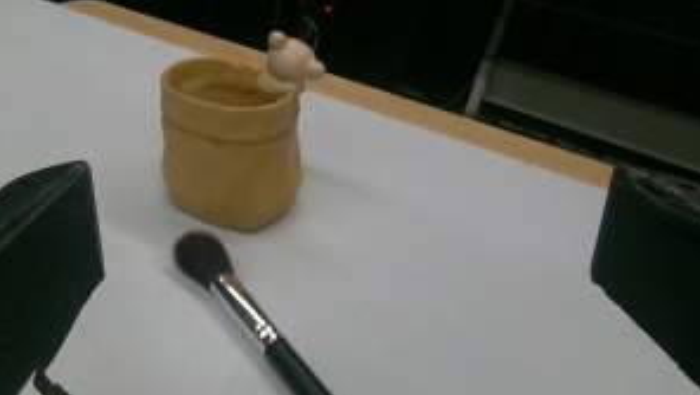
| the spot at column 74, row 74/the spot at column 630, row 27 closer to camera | the spot at column 74, row 74 |
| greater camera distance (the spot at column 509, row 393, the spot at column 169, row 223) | the spot at column 169, row 223 |
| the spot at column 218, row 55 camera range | 55.4 centimeters |
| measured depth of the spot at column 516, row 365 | 25.2 centimeters |
